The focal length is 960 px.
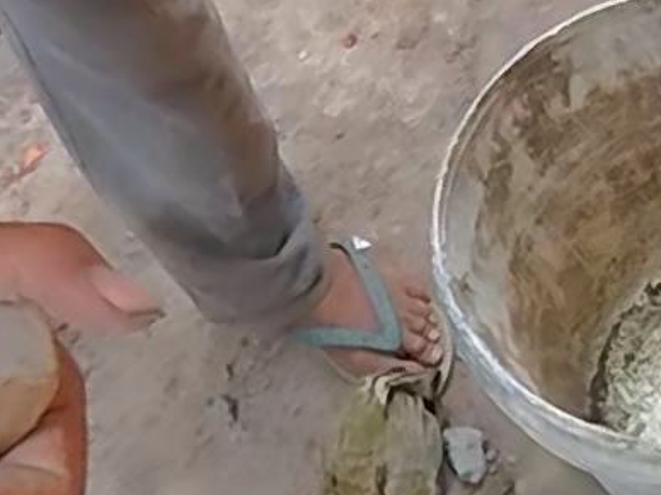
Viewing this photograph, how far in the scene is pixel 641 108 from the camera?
67.2 centimetres

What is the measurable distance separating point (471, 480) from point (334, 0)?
618 millimetres

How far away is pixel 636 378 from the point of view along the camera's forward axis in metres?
0.83

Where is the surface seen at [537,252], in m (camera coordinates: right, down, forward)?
(0.158, 0.005, 0.720)

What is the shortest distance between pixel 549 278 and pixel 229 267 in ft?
0.91

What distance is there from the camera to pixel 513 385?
508mm

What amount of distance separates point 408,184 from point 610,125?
0.35 metres

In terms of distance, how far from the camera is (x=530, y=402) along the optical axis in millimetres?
503

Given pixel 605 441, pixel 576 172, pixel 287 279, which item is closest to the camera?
pixel 605 441

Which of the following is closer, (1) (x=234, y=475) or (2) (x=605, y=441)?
(2) (x=605, y=441)

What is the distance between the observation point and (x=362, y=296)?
90.0 cm

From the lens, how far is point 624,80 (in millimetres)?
644

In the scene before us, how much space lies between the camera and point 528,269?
716 millimetres

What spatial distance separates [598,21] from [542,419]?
0.26m

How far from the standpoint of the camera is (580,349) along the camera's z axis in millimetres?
837

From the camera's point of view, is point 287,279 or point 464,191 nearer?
point 464,191

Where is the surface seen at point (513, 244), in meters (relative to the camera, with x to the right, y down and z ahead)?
(0.131, -0.002, 0.680)

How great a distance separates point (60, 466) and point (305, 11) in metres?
0.96

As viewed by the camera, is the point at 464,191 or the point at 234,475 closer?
the point at 464,191

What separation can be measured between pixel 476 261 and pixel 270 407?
35.6cm

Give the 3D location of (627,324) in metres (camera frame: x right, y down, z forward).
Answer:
(0.272, 0.072, 0.856)

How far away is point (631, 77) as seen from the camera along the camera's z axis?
642 millimetres

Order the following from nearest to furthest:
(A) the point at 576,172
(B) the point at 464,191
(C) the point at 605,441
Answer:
1. (C) the point at 605,441
2. (B) the point at 464,191
3. (A) the point at 576,172
